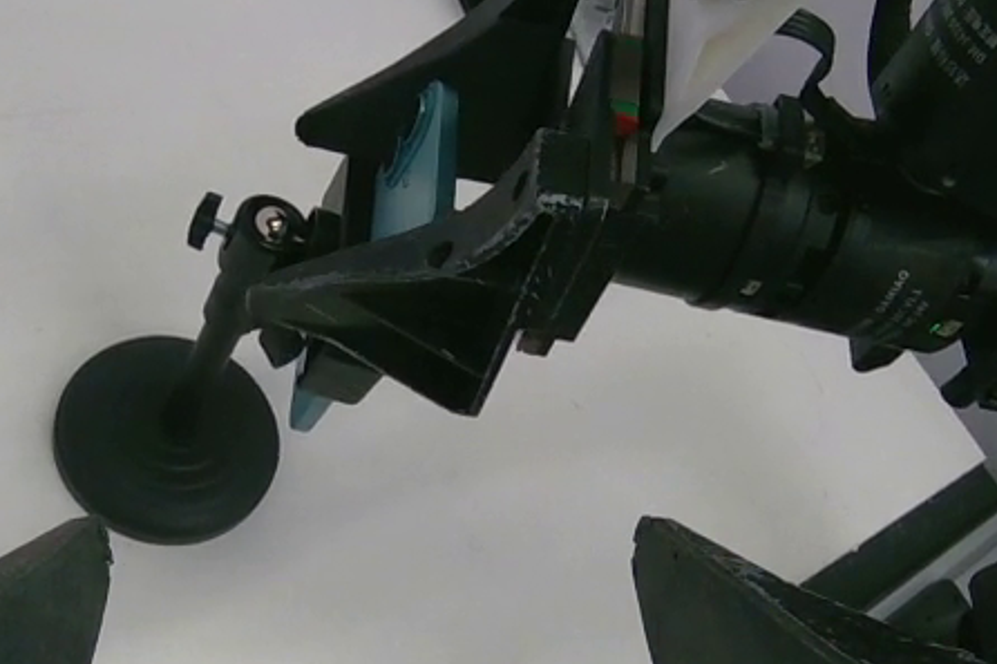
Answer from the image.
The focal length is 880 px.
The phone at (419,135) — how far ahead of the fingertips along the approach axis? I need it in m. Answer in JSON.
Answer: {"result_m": 0.170}
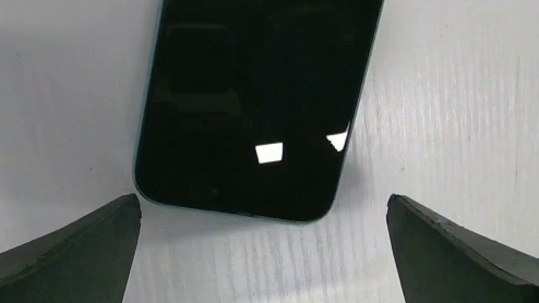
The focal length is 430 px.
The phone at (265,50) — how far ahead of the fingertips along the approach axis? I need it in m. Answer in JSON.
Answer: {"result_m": 0.032}
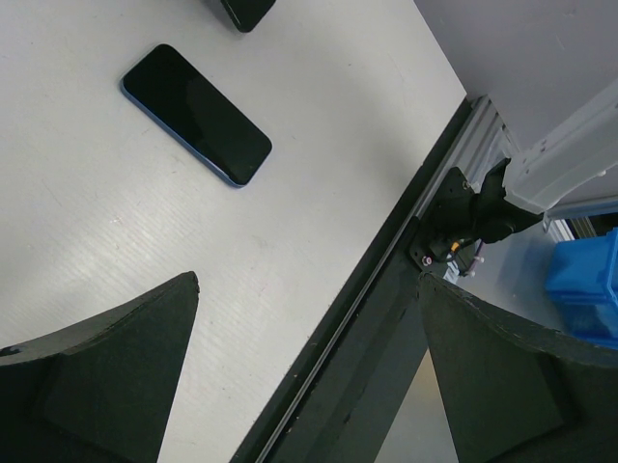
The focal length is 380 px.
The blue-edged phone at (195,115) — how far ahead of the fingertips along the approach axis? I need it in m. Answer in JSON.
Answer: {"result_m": 0.243}
